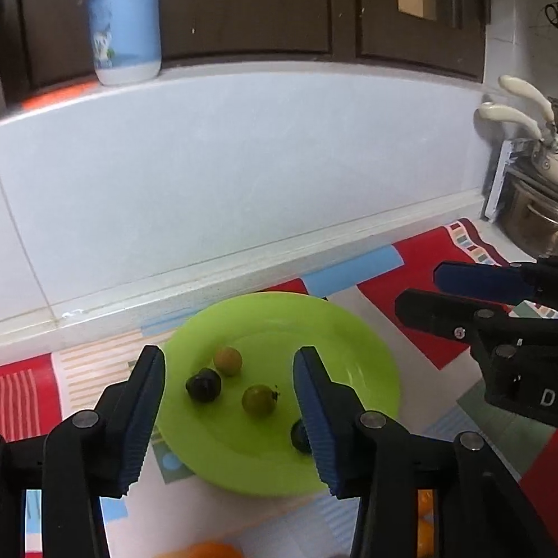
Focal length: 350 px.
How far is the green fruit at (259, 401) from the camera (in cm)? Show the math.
Real span ≈ 2.7 cm
Edge pixels: (241, 401), (276, 401)
Span in pixels = 276 - 241 = 35 px
Depth = focal length * real span / span in pixels = 350 * 2.7 / 35 = 27.0 cm
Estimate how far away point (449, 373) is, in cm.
27.8
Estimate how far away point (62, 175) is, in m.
0.246
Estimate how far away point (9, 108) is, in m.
0.227
